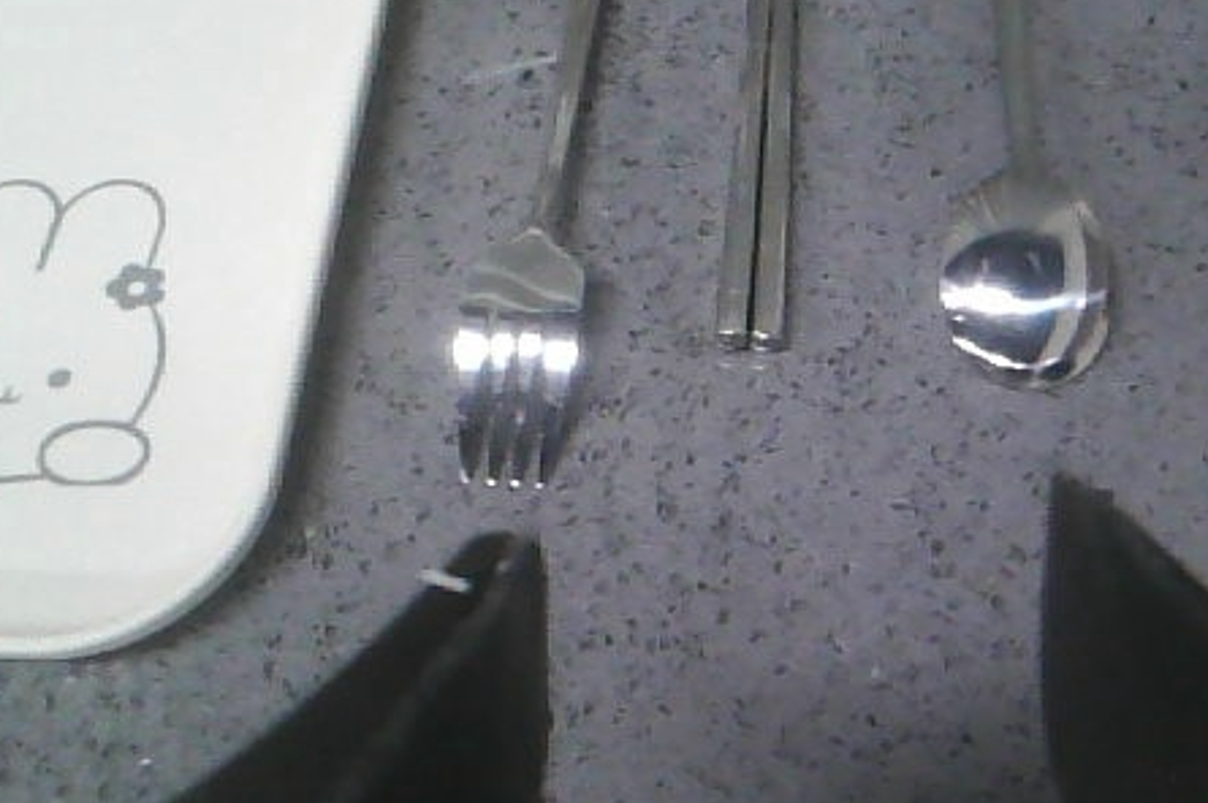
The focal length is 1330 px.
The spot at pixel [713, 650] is 0.0 cm above the counter.
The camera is 24.6 cm above the counter.
